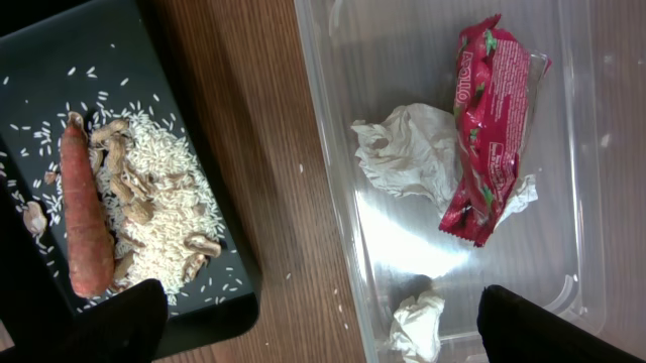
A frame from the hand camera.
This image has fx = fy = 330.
Required end-effector translation to the white tissue at x=414, y=341 in centimeters? The move is 6.7 cm to the right, 13.9 cm down and 9.3 cm forward.
After a 27 cm push forward along its pointing axis, is the end effector still shy of the red wrapper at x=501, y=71? Reply YES or NO. NO
What two moves in the plane at right angles to the fingers would put the TCP in line with the red wrapper in centimeters? Translate 10.6 cm to the right and 4.6 cm up.
